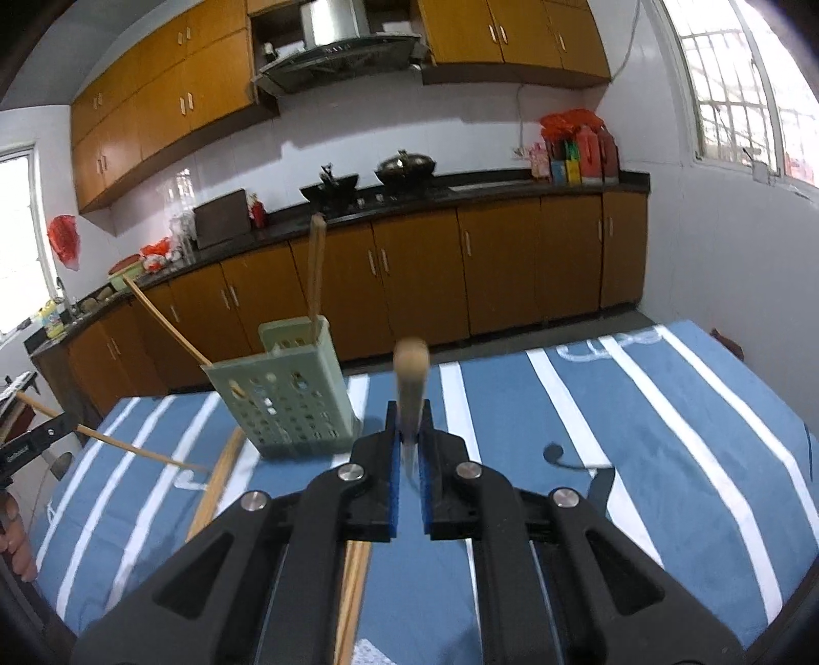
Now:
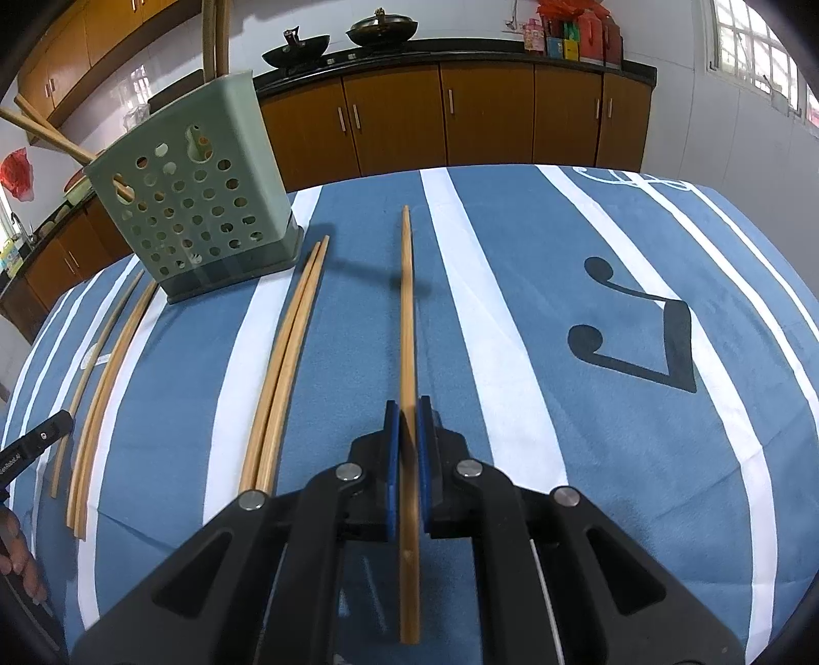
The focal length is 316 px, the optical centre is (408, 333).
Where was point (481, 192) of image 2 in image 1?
[483, 389]
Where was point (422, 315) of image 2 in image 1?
hidden
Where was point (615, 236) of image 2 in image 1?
[573, 418]
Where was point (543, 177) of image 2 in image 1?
[530, 367]
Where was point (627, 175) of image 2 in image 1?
[603, 344]
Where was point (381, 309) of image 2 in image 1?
[414, 488]
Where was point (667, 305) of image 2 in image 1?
[598, 473]
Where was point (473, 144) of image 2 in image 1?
[489, 283]
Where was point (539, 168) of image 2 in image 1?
[530, 357]
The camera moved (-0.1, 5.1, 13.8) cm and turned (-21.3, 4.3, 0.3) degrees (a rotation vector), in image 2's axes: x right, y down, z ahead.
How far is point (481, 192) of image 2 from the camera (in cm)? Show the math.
In image 1: (483, 389)
Lens distortion: too large to triangulate
Estimated depth ≈ 25.7 cm
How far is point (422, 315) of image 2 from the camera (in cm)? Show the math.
In image 1: hidden, so can't triangulate
Estimated depth ≈ 16.7 cm
